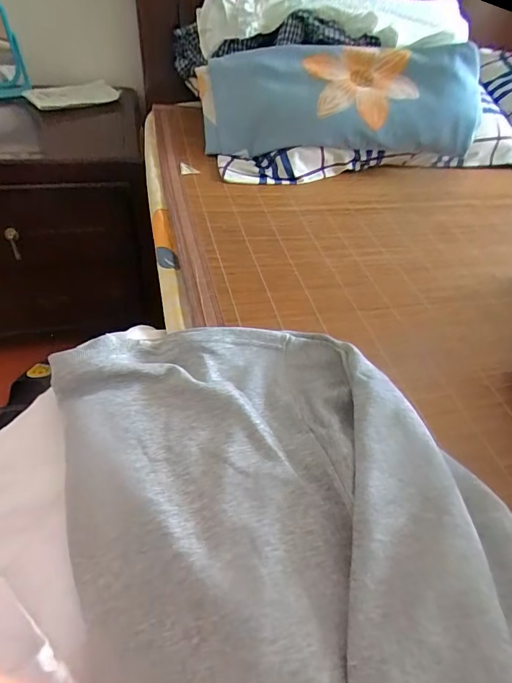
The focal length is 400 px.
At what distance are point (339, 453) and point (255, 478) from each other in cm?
7.2

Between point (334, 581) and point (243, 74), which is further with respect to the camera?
point (243, 74)

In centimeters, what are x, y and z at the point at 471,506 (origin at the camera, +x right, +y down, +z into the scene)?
(16.9, 12.9, 31.5)

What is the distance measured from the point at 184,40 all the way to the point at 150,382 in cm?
72.0

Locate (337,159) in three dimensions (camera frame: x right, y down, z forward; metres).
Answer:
(0.148, -0.329, 0.726)

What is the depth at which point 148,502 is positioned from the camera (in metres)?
0.314

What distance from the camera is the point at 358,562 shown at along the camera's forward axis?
0.909 ft

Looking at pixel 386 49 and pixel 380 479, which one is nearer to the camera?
pixel 380 479

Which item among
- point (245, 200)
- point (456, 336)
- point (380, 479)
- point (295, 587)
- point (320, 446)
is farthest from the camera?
point (245, 200)

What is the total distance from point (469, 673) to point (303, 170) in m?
0.703

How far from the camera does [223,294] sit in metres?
0.499

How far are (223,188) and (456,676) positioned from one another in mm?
660

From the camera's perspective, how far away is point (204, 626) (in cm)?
26.6

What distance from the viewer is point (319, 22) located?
673 mm

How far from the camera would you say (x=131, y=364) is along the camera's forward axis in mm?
407

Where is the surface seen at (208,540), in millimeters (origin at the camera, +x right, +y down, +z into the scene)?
(-35, 147, 297)

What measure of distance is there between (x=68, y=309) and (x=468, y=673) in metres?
0.968

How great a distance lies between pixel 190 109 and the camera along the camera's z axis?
2.907 feet

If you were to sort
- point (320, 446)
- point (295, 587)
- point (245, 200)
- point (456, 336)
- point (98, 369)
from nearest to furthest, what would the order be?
1. point (295, 587)
2. point (320, 446)
3. point (98, 369)
4. point (456, 336)
5. point (245, 200)

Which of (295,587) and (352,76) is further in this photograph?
(352,76)

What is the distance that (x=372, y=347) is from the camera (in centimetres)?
46.9

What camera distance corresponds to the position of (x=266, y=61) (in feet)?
2.227

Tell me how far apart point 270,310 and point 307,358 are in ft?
0.299
